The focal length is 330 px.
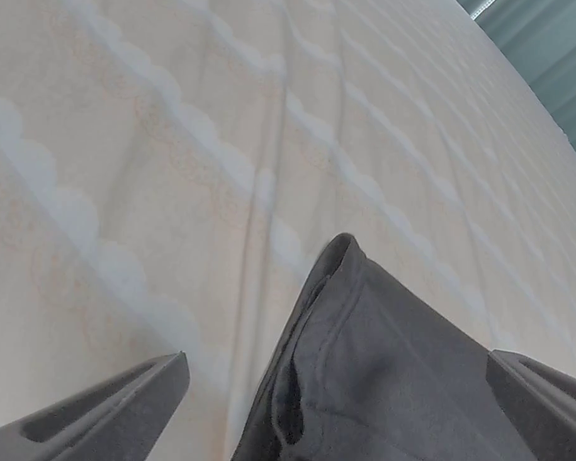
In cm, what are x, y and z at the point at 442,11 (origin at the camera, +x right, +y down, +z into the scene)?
(37.1, -54.6, 64.7)

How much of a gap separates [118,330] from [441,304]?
0.18m

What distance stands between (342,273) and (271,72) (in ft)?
0.46

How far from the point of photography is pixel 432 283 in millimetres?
203

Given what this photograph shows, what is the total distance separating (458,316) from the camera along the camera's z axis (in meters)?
0.20

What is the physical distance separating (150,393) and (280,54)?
0.730ft

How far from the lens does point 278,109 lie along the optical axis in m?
0.19

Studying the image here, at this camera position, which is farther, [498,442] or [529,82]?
[529,82]

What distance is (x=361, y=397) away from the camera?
0.463 ft

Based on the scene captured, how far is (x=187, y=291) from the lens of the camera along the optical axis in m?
0.13

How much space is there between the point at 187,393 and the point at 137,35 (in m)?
0.18

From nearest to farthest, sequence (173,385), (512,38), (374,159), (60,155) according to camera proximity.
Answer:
(173,385), (60,155), (374,159), (512,38)

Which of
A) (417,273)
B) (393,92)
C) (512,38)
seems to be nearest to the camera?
(417,273)

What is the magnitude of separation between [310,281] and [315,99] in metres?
0.13

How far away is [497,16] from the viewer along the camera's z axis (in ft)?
3.40

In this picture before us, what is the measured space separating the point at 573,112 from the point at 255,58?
160.8 centimetres

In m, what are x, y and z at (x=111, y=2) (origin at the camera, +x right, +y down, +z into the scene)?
(-0.114, -0.136, 0.164)

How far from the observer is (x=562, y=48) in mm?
949

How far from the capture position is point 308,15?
0.27 meters

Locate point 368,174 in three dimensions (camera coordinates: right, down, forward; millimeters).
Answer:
(54, -38, 216)

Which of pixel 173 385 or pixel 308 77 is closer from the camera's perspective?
pixel 173 385

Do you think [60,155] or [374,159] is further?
[374,159]

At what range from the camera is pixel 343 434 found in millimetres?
129
